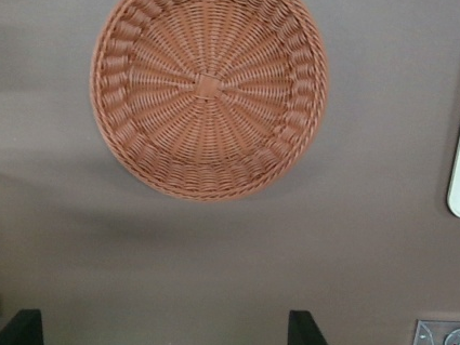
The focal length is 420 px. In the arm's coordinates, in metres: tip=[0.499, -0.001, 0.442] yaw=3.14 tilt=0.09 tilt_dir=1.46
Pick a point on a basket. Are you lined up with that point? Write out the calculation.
Basket: at (210, 63)
Going straight down, the gripper lands at: (191, 143)
Error right in the image ≈ 0.027 m
Error up in the image ≈ 0.106 m
Image right, in the arm's axes = (cos(yaw), sin(yaw)) = (cos(3.14), sin(3.14)) = (-1.000, 0.002)
Image up, in the arm's axes = (-sin(yaw), cos(yaw)) = (-0.002, -1.000)
Move = error right × image right + error up × image up = 0.027 × (-1.000, 0.002) + 0.106 × (-0.002, -1.000) = (-0.027, -0.106) m
Target = tip + move = (0.499, -0.001) + (-0.027, -0.106) = (0.472, -0.107) m
Distance to move = √((-0.027)² + (-0.106)²) = 0.109 m
Lined up (within 0.02 m)? 0.109 ≥ 0.02, so no
